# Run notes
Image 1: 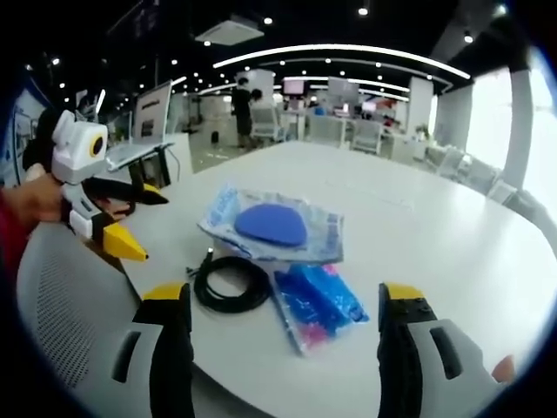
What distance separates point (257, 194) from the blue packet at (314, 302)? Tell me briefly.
Somewhere around 0.21 meters.

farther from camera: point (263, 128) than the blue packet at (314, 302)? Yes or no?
Yes.

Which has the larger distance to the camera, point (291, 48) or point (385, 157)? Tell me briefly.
Point (291, 48), I'd say.

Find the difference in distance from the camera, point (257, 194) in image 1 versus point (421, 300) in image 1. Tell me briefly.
By about 0.27 meters.

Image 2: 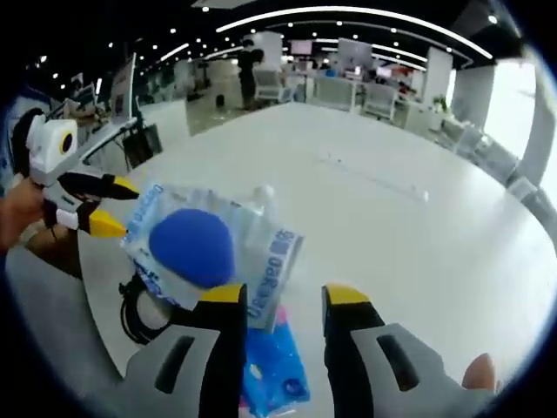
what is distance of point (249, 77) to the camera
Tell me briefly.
2.74 meters, roughly.

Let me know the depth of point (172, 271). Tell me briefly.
0.16 meters, roughly.

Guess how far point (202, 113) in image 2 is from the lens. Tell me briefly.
Its depth is about 3.77 meters.

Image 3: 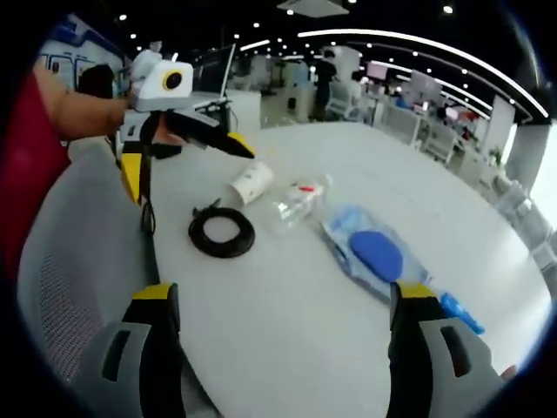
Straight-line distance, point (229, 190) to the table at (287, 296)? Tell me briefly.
I get 0.26 meters.

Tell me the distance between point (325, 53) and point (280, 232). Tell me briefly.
3.83 meters or so.

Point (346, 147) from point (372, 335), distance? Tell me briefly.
Roughly 0.64 meters.

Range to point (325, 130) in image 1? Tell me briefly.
2.31 meters.

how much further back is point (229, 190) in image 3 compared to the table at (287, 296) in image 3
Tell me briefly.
Point (229, 190) in image 3 is 0.17 meters farther back.

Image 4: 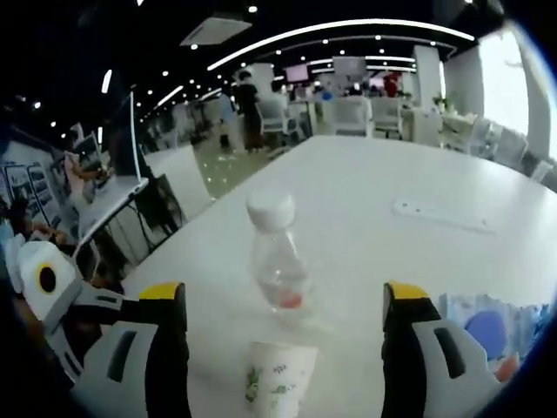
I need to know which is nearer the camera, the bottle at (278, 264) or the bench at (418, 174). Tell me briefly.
The bottle sits closer.

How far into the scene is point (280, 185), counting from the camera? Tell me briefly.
I'd estimate 0.53 meters.

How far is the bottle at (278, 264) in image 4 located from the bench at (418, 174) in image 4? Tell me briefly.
Somewhere around 0.55 meters.

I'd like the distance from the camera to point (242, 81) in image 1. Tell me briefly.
The depth is 3.08 meters.

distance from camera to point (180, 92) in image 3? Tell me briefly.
Around 0.17 meters.

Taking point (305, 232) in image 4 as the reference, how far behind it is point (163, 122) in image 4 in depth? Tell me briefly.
Roughly 3.33 meters farther from the camera.

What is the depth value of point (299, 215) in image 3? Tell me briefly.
It's roughly 0.32 meters from the lens.

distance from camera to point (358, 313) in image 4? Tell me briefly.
Somewhere near 0.20 meters.

